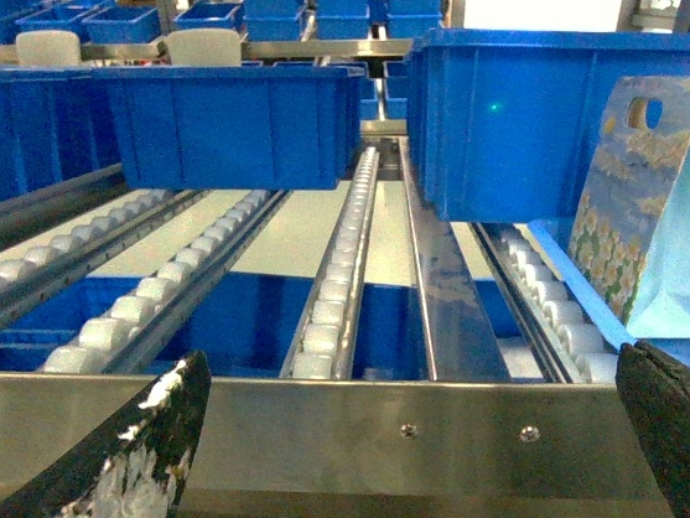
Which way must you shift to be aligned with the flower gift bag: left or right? right
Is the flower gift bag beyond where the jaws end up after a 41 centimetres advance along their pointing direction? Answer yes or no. no
